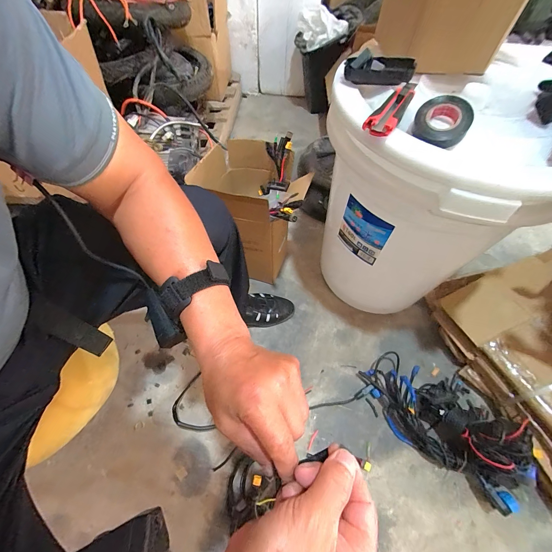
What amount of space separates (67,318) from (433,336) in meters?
0.855

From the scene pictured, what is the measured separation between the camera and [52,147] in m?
0.213

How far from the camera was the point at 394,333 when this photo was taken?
796 millimetres

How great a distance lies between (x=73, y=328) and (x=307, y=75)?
1458mm

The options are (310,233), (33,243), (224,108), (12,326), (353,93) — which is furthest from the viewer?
(224,108)

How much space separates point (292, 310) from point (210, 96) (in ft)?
3.472

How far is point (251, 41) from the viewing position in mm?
1299

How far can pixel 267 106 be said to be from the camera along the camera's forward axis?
58.05 inches

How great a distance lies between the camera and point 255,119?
1.393 meters

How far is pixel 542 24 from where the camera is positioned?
136.0 cm

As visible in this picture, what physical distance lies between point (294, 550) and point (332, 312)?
68.1 cm

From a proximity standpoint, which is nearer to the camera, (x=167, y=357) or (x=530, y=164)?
(x=530, y=164)

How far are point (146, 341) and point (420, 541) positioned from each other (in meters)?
0.786

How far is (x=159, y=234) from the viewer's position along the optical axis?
284mm

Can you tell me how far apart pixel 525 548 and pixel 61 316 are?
0.964 metres

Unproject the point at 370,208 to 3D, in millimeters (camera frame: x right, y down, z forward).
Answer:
(180, -127, 507)

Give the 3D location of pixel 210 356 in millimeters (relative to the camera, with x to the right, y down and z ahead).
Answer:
(-62, 76, 254)

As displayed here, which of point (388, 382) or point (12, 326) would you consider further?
point (388, 382)

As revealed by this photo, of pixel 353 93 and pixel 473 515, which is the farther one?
pixel 473 515

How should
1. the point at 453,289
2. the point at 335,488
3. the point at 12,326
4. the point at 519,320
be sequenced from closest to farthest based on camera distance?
the point at 335,488 < the point at 12,326 < the point at 519,320 < the point at 453,289

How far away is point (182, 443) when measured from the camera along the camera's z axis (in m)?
0.630

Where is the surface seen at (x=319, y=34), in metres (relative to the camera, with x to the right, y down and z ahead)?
(0.187, -1.030, 1.141)

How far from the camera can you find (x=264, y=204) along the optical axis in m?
0.572
